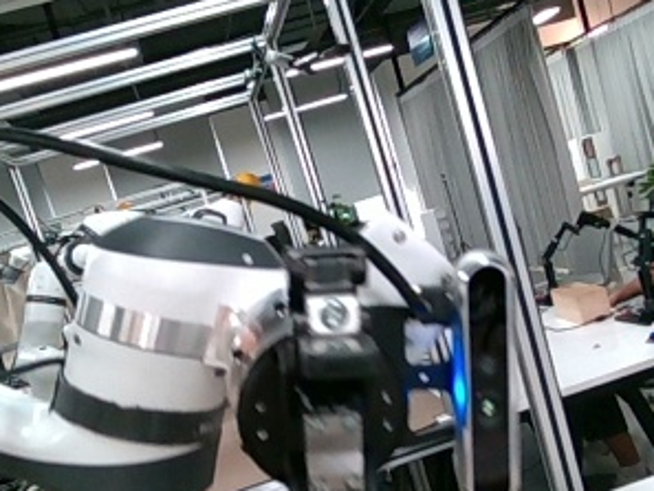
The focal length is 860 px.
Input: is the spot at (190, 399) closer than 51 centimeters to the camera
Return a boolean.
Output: True
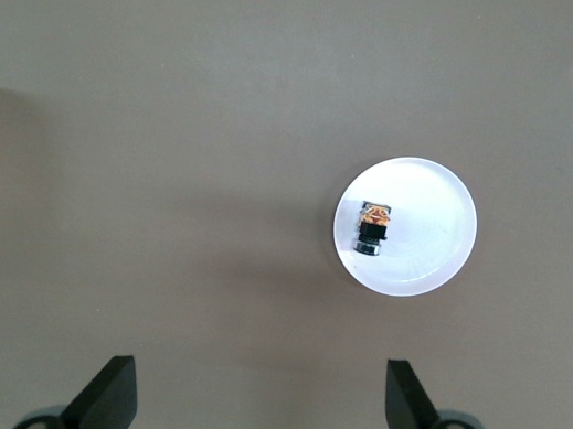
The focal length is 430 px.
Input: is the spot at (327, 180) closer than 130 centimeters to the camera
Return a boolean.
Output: True
